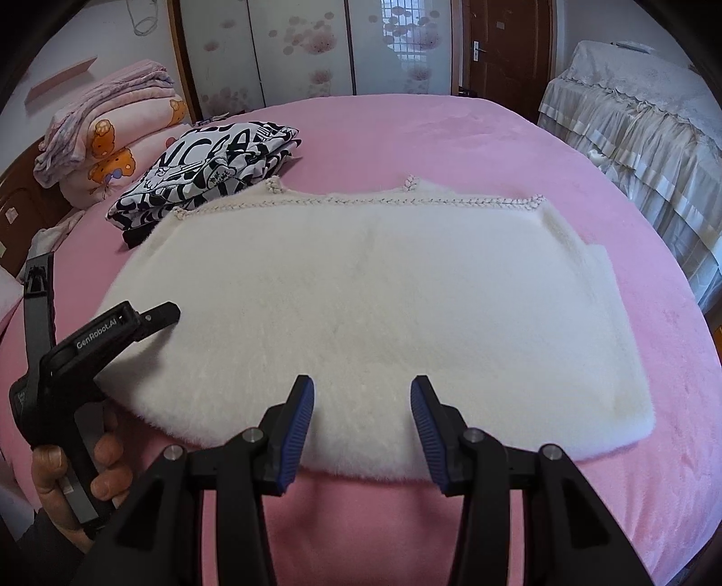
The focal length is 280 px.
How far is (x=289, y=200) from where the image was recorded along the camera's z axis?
0.991 feet

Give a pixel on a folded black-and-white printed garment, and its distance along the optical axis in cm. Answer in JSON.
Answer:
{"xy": [208, 167], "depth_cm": 29.5}

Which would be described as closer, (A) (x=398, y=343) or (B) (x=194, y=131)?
(A) (x=398, y=343)

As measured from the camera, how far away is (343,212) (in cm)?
27.2

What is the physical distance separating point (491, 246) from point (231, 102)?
92.95 inches

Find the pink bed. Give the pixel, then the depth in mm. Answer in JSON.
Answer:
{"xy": [451, 135], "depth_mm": 500}

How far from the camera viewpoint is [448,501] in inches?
4.76

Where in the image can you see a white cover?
(641, 135)

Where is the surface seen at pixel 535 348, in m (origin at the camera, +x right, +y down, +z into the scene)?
(0.121, 0.026, 0.162)

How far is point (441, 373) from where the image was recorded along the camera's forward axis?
0.514 ft

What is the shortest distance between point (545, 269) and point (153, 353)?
35.3 centimetres

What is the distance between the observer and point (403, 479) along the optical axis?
5.12 inches

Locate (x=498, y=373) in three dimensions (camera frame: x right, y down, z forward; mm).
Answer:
(85, 39, 154)

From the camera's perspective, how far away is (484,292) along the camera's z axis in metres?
0.195

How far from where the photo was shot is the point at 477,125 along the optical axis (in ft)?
1.884

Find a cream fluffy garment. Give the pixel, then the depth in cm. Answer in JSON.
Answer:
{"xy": [370, 298], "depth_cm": 19.5}

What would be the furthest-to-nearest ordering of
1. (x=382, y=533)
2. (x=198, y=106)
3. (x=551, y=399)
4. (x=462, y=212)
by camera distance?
(x=198, y=106) → (x=462, y=212) → (x=551, y=399) → (x=382, y=533)

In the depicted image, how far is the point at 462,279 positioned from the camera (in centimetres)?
20.4

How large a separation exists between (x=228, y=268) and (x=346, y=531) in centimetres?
22.9

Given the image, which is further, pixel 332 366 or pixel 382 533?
pixel 332 366

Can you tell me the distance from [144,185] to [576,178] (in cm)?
76.9
